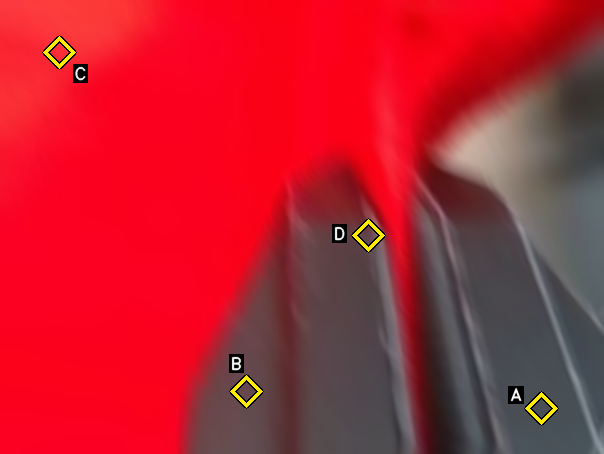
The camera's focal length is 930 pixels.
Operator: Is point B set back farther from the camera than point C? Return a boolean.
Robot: False
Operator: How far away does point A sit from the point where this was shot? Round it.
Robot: 6 centimetres.
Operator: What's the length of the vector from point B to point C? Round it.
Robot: 11 centimetres.
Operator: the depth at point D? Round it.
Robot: 7 centimetres.
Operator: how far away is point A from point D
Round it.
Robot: 2 centimetres.
